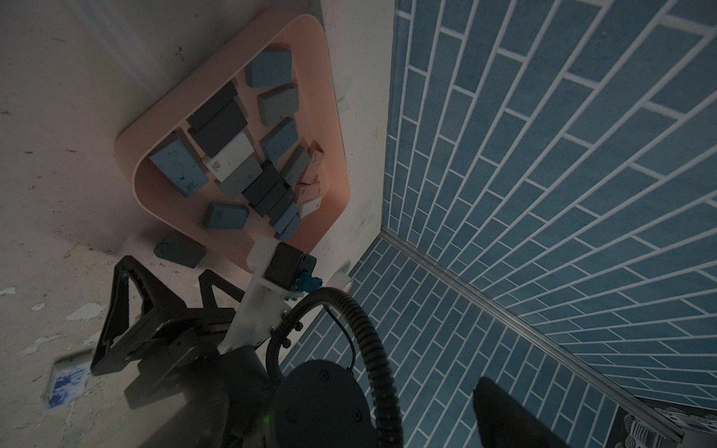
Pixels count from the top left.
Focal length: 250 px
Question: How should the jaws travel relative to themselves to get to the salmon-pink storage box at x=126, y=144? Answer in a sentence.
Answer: Your fingertips get to the salmon-pink storage box at x=126, y=144 if you move the hand 0.143 metres left, 0.067 metres up and 0.107 metres forward.

